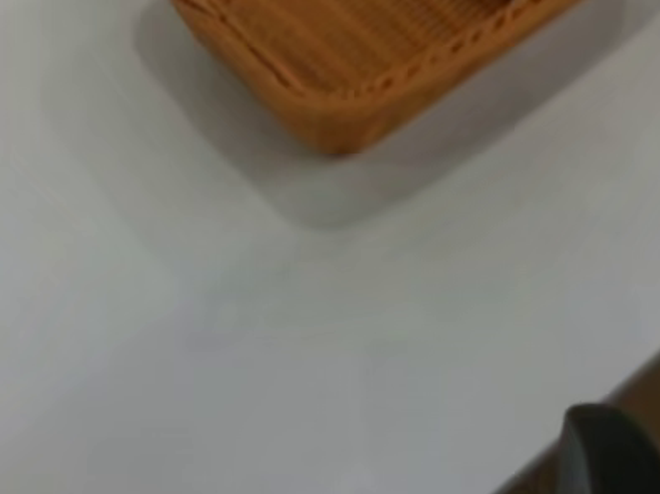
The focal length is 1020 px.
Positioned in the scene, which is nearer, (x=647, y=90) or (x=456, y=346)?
(x=456, y=346)

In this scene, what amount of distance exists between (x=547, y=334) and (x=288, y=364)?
12.5 centimetres

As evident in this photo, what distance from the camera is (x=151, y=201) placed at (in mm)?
547

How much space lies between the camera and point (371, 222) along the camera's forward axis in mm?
531

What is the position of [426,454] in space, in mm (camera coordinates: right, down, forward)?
(44, 94, 464)

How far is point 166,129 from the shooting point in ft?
1.874

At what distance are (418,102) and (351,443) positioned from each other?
0.556 ft

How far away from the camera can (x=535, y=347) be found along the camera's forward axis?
1.603 feet

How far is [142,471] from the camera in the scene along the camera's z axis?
0.469 meters

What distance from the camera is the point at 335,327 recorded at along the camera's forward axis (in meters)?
0.501

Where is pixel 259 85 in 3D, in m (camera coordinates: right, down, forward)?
(-0.033, -0.075, 0.475)

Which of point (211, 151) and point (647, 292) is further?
point (211, 151)

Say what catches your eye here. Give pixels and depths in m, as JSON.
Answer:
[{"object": "yellow basket", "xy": [336, 110], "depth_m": 0.453}]

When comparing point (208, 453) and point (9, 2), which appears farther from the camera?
point (9, 2)

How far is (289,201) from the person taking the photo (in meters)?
0.541

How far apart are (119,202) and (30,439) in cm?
13.5

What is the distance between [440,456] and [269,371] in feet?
0.296

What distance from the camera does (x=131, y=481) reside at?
1.531ft
